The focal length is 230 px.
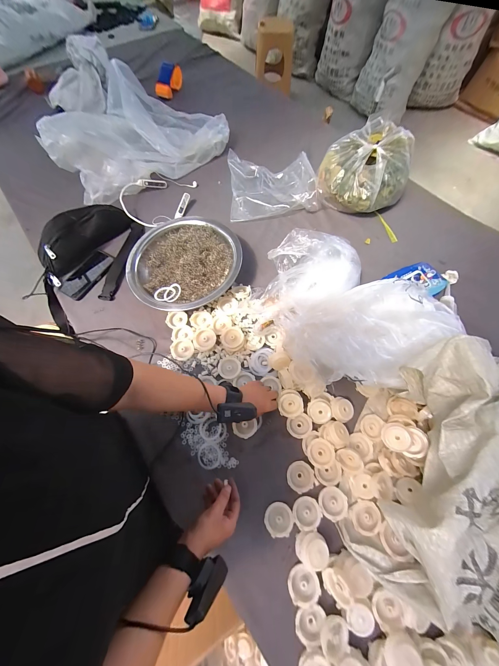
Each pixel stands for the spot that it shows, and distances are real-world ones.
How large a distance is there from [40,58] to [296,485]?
2398 mm

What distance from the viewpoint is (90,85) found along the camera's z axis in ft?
3.063

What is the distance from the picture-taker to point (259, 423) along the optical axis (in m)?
0.526

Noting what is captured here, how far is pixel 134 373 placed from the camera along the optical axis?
1.120 feet

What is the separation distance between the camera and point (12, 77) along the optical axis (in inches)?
45.34

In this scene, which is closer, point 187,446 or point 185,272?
point 187,446

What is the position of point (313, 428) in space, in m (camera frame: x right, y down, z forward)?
(0.143, 0.213, 0.515)

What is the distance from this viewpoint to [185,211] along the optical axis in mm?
823

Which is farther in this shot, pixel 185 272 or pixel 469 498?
pixel 185 272

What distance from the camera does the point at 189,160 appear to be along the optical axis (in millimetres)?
873

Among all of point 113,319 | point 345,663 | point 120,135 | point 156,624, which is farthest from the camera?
point 120,135

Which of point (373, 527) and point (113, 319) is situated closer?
point (373, 527)

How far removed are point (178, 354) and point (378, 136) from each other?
853 mm

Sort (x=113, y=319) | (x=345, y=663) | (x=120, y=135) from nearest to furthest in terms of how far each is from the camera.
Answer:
(x=345, y=663) → (x=113, y=319) → (x=120, y=135)

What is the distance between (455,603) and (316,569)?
7.79 inches

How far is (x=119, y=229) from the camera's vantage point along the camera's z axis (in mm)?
751

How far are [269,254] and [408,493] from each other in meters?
0.606

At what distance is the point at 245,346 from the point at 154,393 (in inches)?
10.47

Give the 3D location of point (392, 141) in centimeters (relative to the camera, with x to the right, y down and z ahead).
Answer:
(41.4, -55.2, 66.3)

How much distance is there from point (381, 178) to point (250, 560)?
100.7cm

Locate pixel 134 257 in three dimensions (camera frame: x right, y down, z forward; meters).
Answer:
(-0.316, -0.207, 0.630)

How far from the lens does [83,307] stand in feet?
2.150

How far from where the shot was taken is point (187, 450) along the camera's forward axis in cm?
50.8
